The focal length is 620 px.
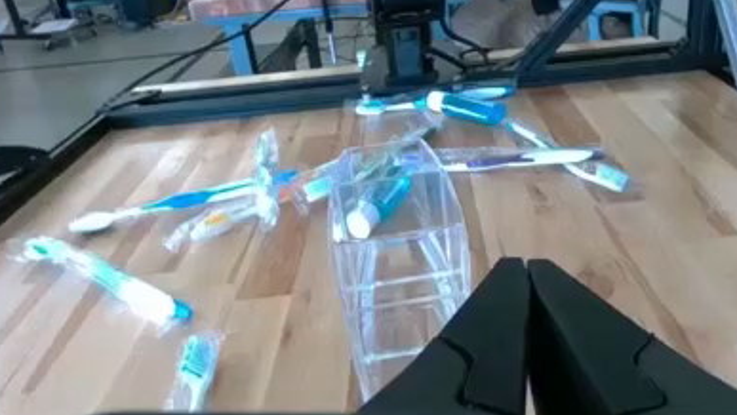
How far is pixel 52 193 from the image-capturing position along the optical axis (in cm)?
63.6

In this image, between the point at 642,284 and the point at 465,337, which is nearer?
the point at 465,337

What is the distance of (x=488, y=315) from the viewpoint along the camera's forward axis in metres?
0.080

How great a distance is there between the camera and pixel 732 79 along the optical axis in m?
0.665

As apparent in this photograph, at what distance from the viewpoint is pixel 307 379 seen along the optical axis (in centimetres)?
34.9

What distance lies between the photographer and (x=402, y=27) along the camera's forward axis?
710 millimetres

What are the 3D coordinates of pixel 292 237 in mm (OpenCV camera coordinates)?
(-56, 23, 492)

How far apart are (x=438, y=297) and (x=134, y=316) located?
0.198 metres

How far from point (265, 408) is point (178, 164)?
38.1cm

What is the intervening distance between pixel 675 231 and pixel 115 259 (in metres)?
0.417

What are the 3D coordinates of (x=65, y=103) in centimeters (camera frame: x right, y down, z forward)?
(-178.9, -62.7, 399.9)

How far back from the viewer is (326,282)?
0.430m

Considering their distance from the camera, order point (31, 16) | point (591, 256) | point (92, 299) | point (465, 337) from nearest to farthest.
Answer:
point (465, 337) < point (591, 256) < point (92, 299) < point (31, 16)

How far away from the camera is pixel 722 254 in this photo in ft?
1.245

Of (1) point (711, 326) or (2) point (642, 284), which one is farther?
(2) point (642, 284)

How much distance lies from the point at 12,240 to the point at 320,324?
1.021ft

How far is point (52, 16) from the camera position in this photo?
529.9 cm

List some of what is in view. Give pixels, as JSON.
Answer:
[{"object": "clear container", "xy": [406, 254]}]
